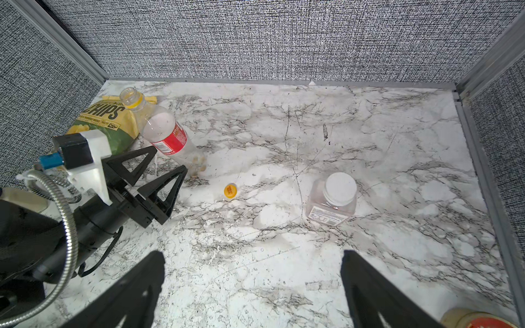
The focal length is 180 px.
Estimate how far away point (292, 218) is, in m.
0.387
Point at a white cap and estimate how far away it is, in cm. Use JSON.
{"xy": [340, 190], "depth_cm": 24.3}
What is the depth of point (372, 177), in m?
0.396
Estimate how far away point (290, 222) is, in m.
0.384
